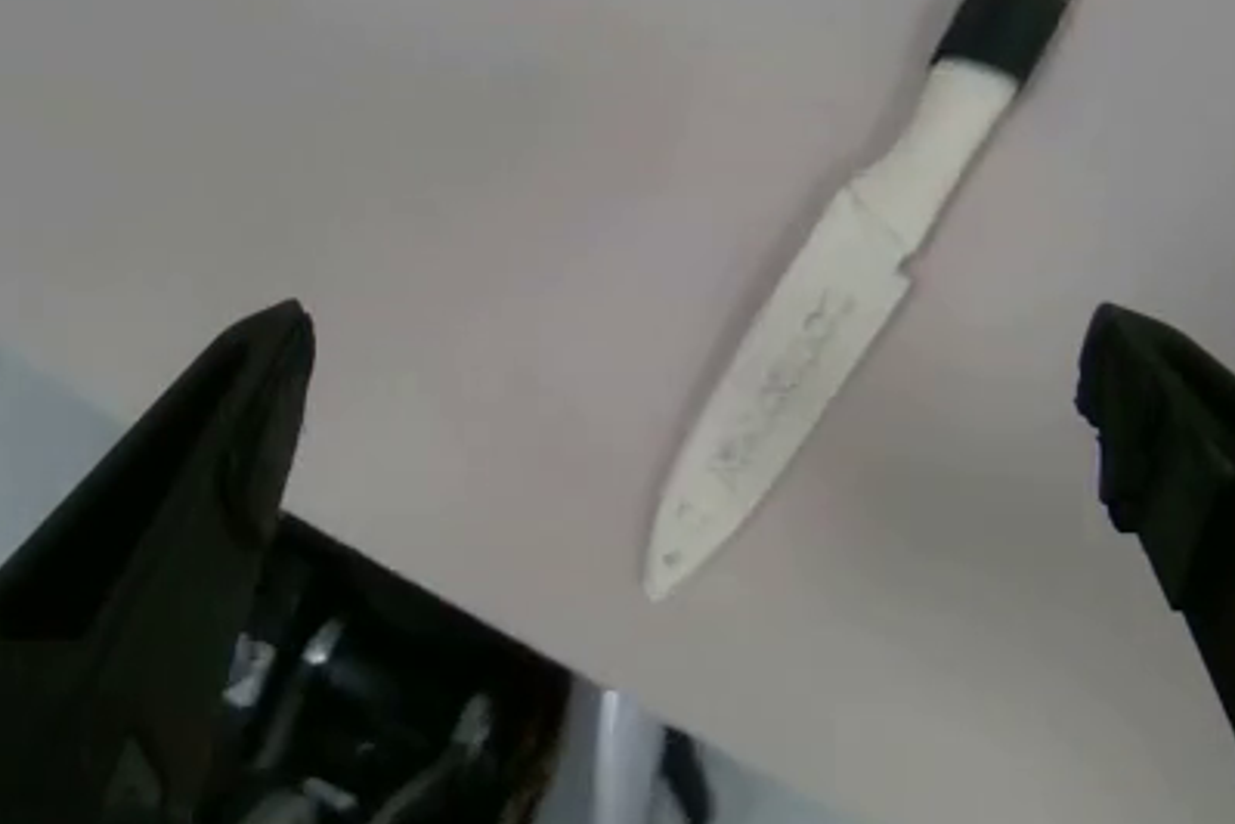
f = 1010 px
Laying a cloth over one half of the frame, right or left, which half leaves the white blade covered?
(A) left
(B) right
B
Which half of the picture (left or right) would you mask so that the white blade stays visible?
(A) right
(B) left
B
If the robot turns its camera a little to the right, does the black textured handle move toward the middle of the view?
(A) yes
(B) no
A
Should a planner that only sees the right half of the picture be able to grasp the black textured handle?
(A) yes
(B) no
A
